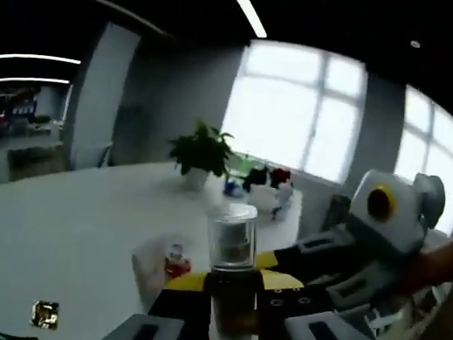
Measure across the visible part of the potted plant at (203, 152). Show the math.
Physical size ≈ 27.0 cm
Opposite edges: (193, 135), (218, 176)
Size in pixels = √((218 − 193)² + (176 − 135)²) = 48 px
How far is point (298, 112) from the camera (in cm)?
205.9
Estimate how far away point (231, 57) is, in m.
2.171
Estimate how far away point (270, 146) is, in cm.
229.3
